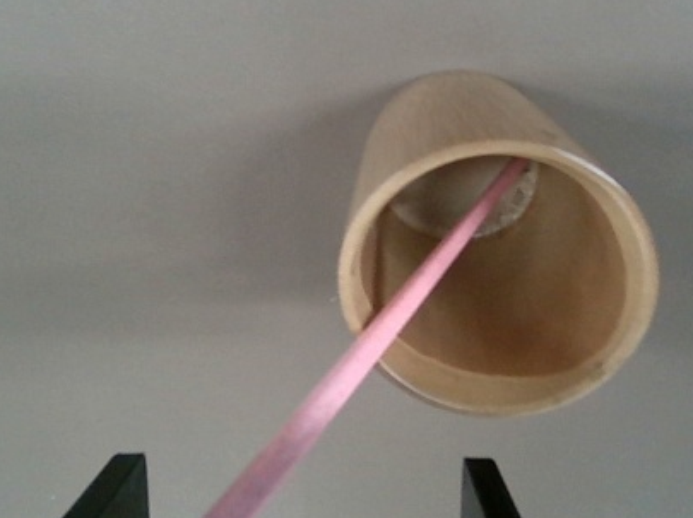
In image terms, is the tan-brown cup at <503, 257> left of the end effector? Answer yes or no.
No.
How much should the claw move across and up or down to aim at the pink chopstick at <317, 400>?
Right: 0.2cm, then up: 2.3cm.
How far ahead of the fingertips is the tan-brown cup at <503, 257>, measured along the gripper's pointing direction?
Roughly 10.7cm.
